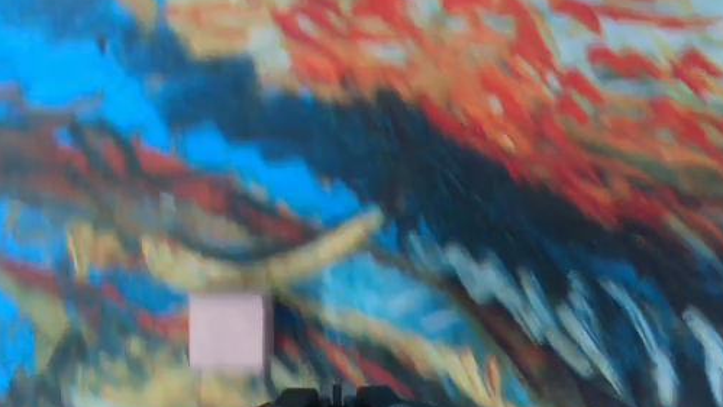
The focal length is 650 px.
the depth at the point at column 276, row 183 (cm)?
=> ~28.0 cm
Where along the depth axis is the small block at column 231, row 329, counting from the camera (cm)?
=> ~25.7 cm
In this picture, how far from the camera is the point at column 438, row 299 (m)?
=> ~0.284 m
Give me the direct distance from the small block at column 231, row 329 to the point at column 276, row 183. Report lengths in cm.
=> ~6.5 cm
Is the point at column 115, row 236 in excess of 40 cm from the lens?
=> nope
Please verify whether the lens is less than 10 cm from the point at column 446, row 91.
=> nope
